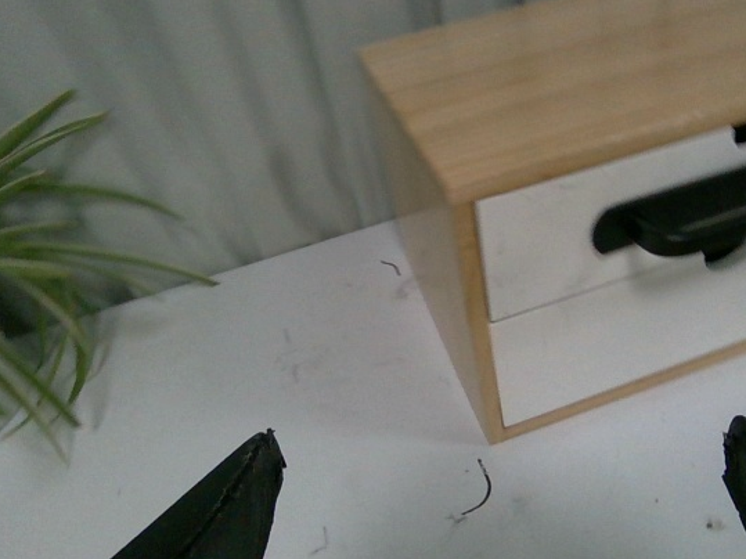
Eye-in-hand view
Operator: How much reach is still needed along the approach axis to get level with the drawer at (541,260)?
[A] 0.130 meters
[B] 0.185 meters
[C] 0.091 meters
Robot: B
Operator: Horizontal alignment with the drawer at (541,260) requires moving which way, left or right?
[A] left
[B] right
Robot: B
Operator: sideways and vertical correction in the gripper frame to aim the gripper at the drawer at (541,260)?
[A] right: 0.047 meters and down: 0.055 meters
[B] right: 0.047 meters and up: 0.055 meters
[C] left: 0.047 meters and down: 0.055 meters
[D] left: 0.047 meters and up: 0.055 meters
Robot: A
